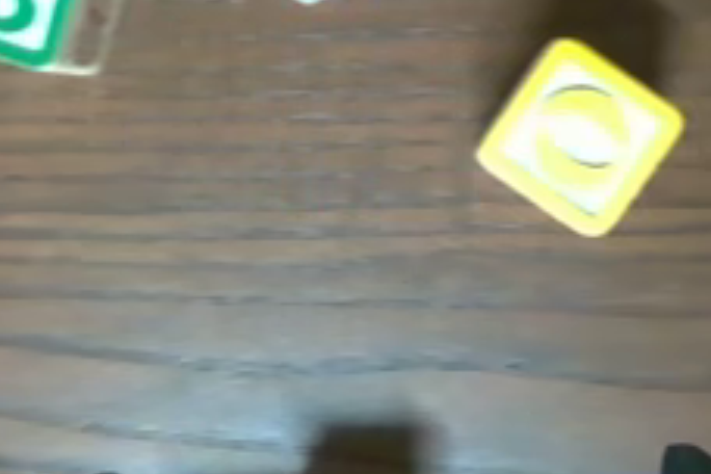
Q1. Jaw opening for the yellow-faced cube at (584, 132)? Answer in metres. Digits only.
A1. 0.030

Q2. Camera distance of the yellow-faced cube at (584, 132)? Answer in metres. Digits only.
A2. 0.197

